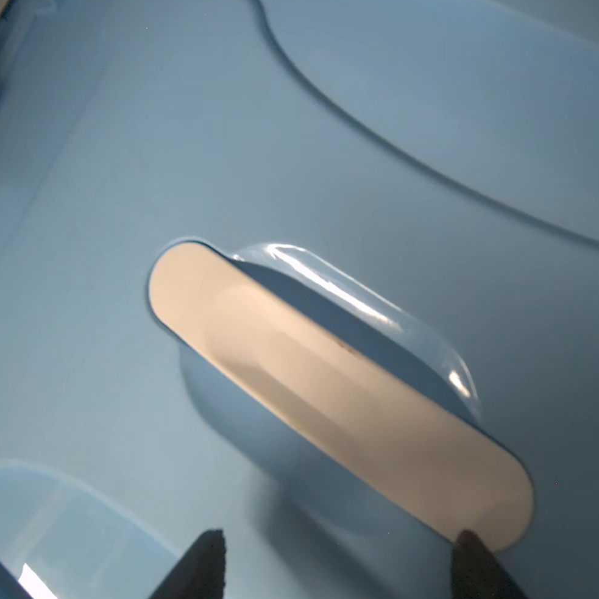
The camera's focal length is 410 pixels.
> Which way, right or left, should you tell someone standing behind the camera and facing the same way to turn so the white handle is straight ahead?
right
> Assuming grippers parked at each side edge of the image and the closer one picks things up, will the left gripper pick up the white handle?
no
